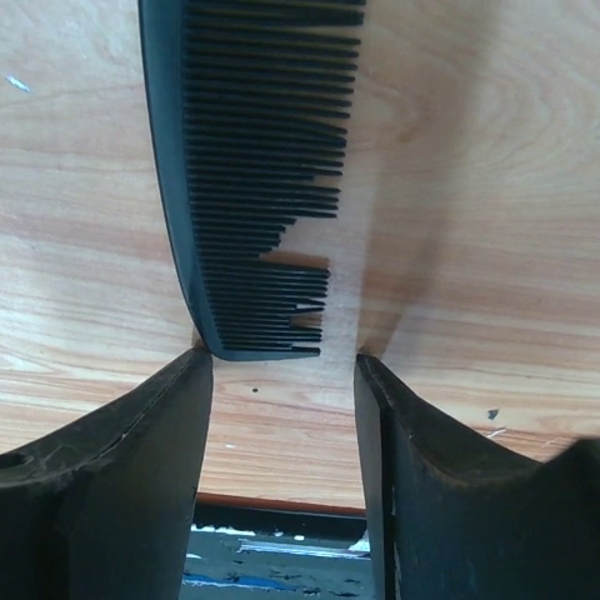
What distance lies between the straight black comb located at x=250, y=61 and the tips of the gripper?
~8.3 cm
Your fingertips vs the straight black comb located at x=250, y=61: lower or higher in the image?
lower
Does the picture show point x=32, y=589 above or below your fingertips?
below
